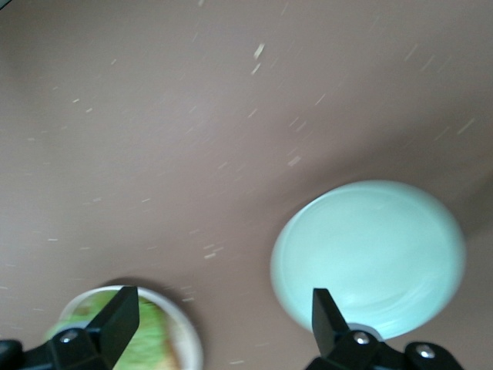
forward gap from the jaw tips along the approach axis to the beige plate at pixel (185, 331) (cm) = 22.8
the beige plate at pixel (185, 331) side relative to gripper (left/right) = left
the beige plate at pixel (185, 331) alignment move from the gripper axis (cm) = 7.4 left, 16.9 down
